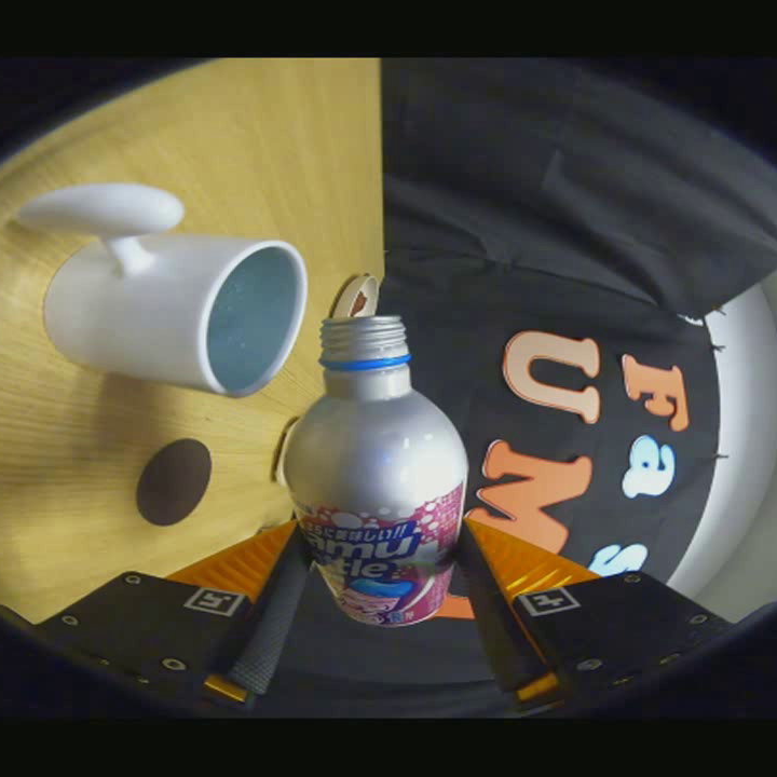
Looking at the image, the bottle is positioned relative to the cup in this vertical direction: down.
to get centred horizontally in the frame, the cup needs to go right.
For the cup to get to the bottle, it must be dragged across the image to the right.
